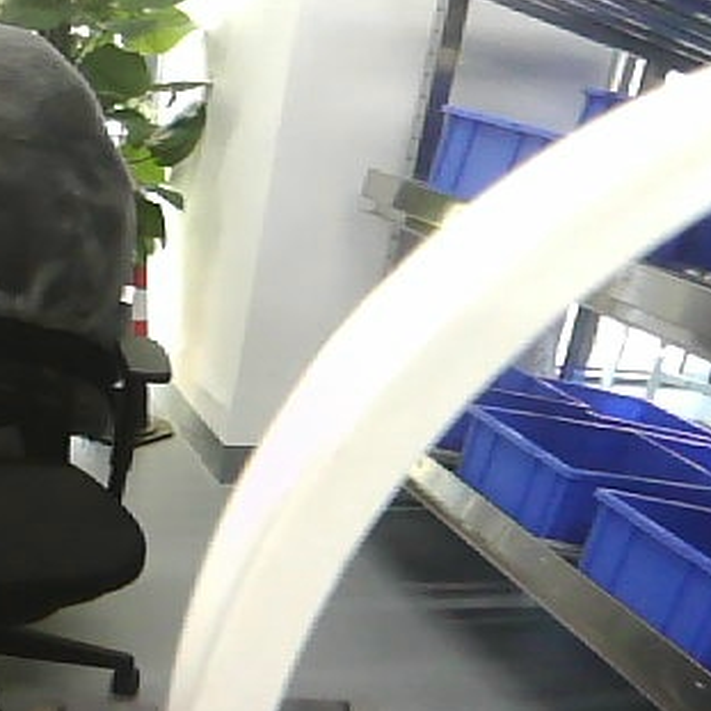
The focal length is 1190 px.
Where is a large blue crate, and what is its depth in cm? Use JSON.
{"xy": [536, 465], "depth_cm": 214.0}
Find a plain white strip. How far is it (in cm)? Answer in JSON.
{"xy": [661, 161], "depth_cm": 8.4}
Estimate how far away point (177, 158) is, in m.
3.164
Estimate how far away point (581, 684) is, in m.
2.375
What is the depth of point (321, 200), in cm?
276.2
